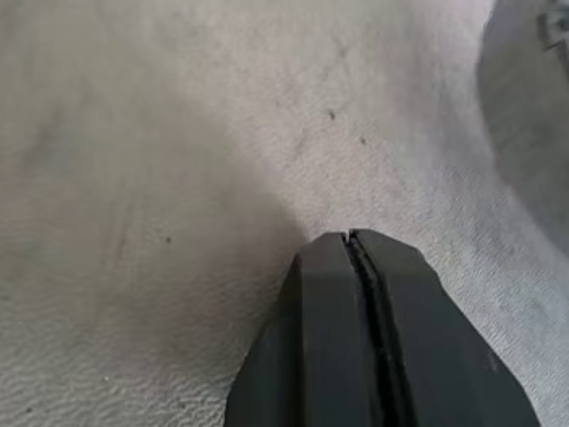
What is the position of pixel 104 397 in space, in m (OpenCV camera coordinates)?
(-0.023, 0.023, 0.081)

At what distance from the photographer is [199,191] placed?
97 mm

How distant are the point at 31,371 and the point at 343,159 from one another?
6.5cm

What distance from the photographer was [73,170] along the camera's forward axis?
86 millimetres

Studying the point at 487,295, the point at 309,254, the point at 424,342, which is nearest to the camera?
the point at 424,342

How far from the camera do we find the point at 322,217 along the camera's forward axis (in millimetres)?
110

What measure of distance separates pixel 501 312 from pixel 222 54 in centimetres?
7.3

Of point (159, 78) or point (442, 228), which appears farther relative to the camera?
point (442, 228)

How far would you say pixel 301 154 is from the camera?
111mm

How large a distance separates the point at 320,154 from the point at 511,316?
52 millimetres

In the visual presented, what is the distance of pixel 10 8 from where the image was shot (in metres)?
0.087

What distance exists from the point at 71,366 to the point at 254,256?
0.031m

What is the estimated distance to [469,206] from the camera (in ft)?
0.445

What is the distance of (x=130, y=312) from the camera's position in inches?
3.35

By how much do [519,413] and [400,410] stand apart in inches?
0.49

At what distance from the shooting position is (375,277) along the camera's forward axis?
0.079 m

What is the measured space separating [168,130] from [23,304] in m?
0.034

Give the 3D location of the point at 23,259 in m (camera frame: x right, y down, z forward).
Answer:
(-0.033, 0.006, 0.079)

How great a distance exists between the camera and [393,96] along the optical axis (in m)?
0.133

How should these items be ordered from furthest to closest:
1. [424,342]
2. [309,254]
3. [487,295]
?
[487,295] → [309,254] → [424,342]

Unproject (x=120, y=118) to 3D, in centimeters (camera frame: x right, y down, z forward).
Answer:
(-2.4, -1.4, 9.2)

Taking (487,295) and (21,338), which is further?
(487,295)

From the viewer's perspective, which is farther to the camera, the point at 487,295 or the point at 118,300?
the point at 487,295
